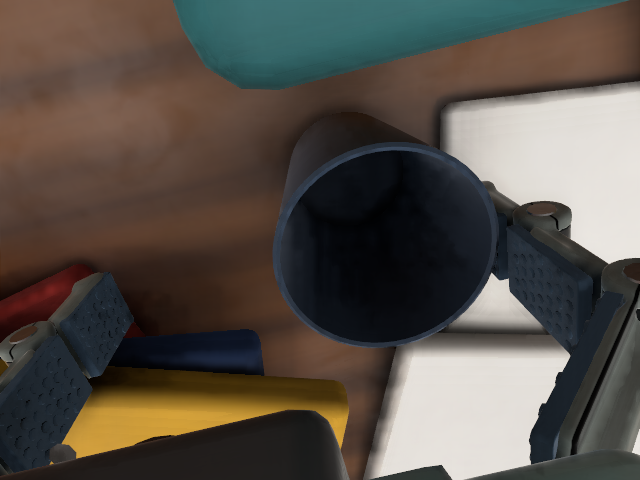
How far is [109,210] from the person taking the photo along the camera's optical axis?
217 millimetres

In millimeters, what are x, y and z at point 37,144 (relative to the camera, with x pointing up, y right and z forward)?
(45, -134, 202)

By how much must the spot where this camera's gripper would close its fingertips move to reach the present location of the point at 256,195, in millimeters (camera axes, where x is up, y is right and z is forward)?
(29, -20, 47)

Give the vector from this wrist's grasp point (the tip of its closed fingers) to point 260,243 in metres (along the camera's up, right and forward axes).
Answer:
(0.004, -0.019, 0.058)

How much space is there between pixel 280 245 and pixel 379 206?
0.338 ft

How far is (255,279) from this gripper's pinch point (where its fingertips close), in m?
0.073

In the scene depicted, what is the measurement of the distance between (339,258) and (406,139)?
78 millimetres

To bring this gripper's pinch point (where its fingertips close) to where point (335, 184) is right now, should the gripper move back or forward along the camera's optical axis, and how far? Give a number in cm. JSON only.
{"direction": "forward", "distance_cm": 3.8}

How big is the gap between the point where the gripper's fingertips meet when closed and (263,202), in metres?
0.058

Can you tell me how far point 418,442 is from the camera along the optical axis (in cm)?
26.3

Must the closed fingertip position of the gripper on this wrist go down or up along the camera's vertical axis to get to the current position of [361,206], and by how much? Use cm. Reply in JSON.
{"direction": "up", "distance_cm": 2.3}

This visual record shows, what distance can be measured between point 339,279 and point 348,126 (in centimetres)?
6.0

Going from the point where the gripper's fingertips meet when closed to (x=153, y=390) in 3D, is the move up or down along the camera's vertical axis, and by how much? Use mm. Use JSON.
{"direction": "down", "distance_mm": 50}

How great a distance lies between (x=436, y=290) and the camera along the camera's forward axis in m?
0.151

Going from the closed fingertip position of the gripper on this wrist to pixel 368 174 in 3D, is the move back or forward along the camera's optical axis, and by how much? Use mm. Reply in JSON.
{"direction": "forward", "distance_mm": 37}

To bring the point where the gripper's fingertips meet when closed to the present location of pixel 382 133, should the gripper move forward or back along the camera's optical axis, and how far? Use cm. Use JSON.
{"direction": "back", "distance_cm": 4.2}

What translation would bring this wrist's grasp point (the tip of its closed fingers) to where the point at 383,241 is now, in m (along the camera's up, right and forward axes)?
(0.005, 0.042, 0.025)

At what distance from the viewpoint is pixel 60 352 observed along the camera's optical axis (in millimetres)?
131

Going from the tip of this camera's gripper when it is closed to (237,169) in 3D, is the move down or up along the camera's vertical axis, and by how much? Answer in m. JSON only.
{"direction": "up", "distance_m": 0.041}

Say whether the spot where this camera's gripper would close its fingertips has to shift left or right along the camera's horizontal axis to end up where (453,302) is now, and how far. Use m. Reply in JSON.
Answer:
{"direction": "right", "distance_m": 0.057}
